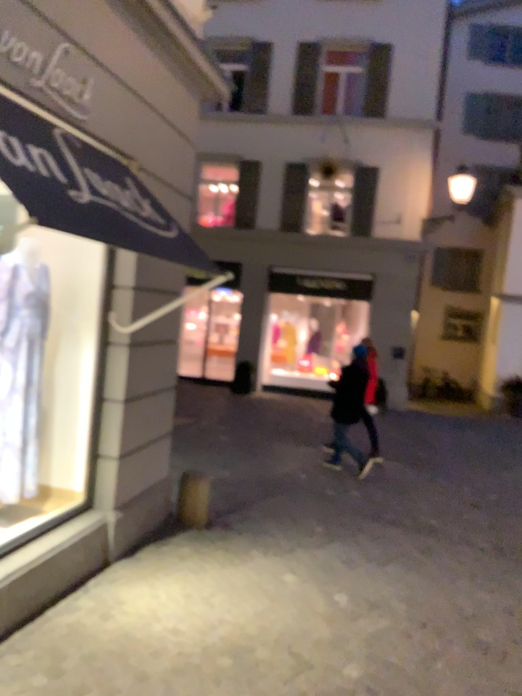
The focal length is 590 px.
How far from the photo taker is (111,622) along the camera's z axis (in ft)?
10.9

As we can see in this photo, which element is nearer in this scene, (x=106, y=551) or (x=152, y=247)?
(x=152, y=247)

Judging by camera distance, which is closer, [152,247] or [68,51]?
[152,247]

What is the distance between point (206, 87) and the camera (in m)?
4.56

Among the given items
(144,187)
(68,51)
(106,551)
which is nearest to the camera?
(68,51)

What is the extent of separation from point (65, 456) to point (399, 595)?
8.41 feet

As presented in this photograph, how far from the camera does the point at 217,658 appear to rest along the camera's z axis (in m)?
3.12

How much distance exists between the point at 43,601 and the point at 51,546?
0.30 m

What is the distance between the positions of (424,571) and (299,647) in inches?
61.7

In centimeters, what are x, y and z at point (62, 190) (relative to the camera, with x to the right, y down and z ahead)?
(-80, -61, 238)

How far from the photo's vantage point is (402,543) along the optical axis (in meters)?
4.94

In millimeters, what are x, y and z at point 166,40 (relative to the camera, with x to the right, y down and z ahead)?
(-671, -2134, 4180)

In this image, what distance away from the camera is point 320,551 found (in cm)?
470

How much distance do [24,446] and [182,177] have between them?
2.26m

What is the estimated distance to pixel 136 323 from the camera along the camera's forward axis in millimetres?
4266

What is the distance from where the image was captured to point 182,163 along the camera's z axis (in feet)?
14.6

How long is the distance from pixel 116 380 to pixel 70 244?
3.35ft

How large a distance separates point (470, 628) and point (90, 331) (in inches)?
127

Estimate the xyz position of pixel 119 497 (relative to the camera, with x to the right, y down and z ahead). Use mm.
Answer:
(-1038, 1162, 4340)

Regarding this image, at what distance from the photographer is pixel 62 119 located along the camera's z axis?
3.08 metres

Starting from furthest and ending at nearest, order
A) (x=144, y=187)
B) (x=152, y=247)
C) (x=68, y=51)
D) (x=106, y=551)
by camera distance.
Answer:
1. (x=106, y=551)
2. (x=144, y=187)
3. (x=68, y=51)
4. (x=152, y=247)

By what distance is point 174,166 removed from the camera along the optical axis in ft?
14.3
